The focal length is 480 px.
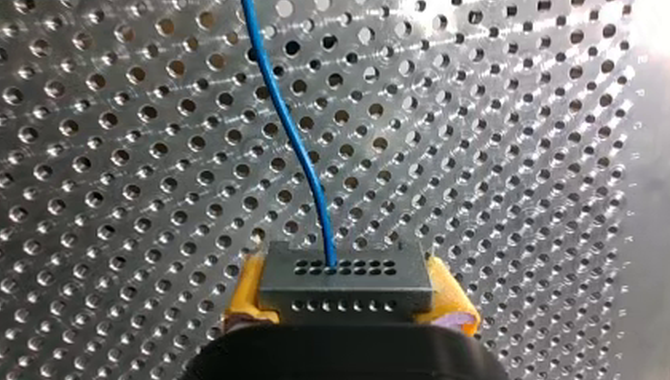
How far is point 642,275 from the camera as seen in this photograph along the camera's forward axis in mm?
338

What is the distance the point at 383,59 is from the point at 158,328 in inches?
8.25

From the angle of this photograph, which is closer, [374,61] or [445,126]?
[374,61]

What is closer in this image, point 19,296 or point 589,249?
point 19,296

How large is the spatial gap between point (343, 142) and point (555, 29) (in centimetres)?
13.5

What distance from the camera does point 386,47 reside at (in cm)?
26.5

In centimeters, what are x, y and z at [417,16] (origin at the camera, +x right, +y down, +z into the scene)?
(4.4, -9.2, 25.9)

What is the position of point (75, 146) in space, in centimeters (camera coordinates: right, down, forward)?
(-13.5, -2.3, 25.3)

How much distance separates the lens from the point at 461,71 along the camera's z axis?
0.272m

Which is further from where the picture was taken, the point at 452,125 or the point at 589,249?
the point at 589,249

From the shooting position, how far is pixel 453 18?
26.2 cm

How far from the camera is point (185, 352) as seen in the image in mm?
302

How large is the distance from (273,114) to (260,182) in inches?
1.63

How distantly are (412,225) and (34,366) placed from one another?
245 millimetres

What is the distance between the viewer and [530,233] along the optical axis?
313 mm

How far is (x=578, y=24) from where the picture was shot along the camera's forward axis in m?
0.274

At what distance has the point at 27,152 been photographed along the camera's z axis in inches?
9.88

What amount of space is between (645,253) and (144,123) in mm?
334

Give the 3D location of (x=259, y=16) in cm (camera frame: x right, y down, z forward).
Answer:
(-3.8, -8.7, 24.7)

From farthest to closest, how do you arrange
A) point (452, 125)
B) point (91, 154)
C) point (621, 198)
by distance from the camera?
1. point (621, 198)
2. point (452, 125)
3. point (91, 154)

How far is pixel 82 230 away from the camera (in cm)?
26.8

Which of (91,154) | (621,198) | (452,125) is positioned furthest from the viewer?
(621,198)

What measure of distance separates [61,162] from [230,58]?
4.11 inches
